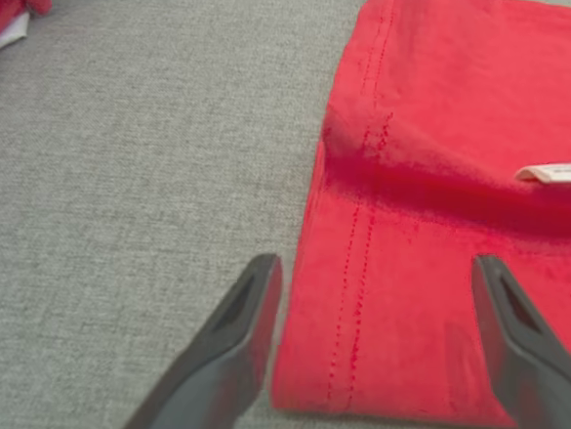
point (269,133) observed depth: 17.3 cm
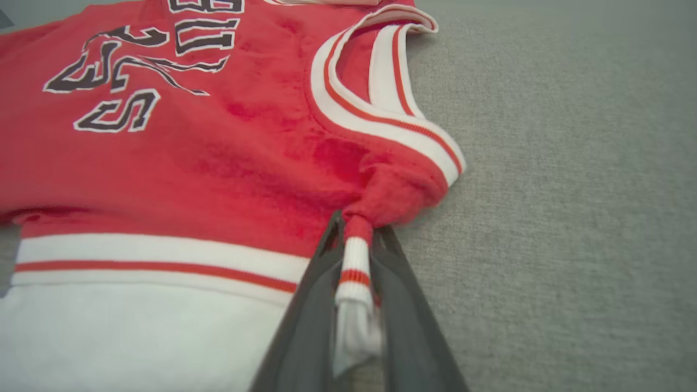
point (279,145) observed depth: 12.3 cm
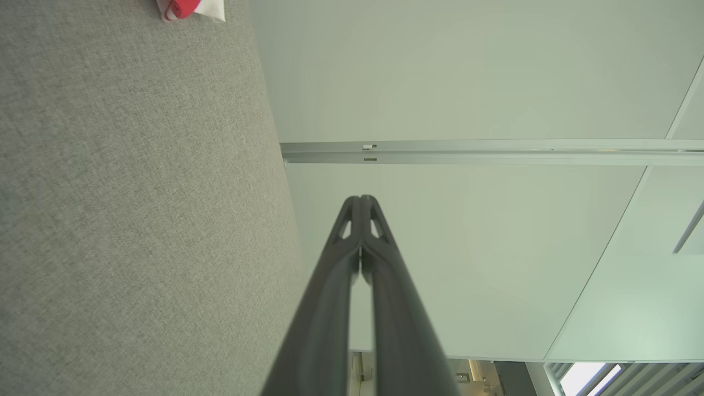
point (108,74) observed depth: 14.3 cm
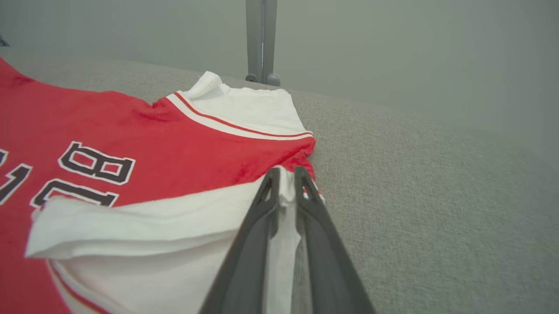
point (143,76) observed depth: 28.7 cm
